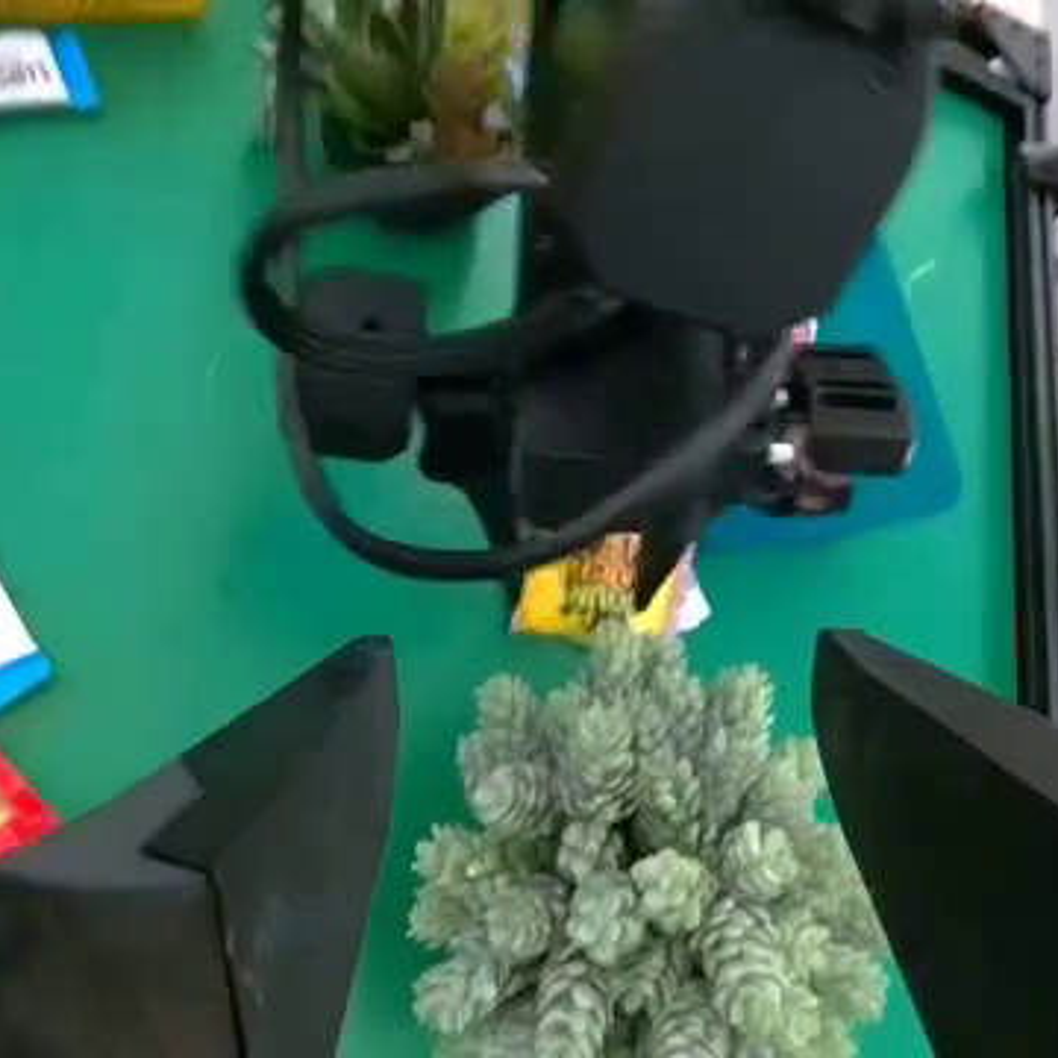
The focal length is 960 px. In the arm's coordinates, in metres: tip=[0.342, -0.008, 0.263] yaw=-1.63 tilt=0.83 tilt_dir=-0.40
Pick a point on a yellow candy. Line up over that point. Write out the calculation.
Yellow candy: pixel (598, 589)
Spot straight below the gripper: (283, 860)
Error right in the picture: about 0.112 m
Error up in the picture: about 0.105 m
Picture right, in the arm's axes = (cos(yaw), sin(yaw)) = (cos(-1.63), sin(-1.63)) = (-0.059, -0.998)
Picture up, in the arm's axes = (-sin(yaw), cos(yaw)) = (0.998, -0.059)
Move = error right * picture right + error up * picture up = 0.112 * (-0.059, -0.998) + 0.105 * (0.998, -0.059) = (0.098, -0.118) m
Target = tip + move = (0.342, -0.008) + (0.098, -0.118) = (0.440, -0.126) m
Length of the move = sqrt(0.098^2 + (-0.118)^2) = 0.153 m
Lined up before the move (within 0.02 m)? 0.153 >= 0.02, so no
